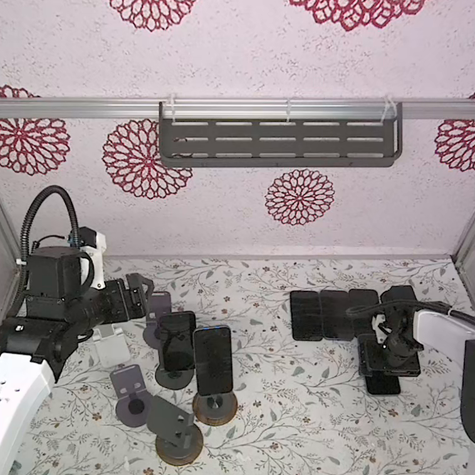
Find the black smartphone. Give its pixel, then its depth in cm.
(306, 322), 110.2 cm
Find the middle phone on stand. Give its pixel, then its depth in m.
(215, 344), 0.858 m
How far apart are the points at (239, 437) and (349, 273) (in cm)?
53.6
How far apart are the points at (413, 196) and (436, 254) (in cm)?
21.6
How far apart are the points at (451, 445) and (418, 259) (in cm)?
52.1
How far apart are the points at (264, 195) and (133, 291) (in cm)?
57.0
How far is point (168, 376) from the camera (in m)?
1.010
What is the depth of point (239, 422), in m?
0.946
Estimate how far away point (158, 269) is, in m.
1.225
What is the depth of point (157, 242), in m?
1.247
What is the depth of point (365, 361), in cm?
94.9
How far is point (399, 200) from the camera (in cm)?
116.0
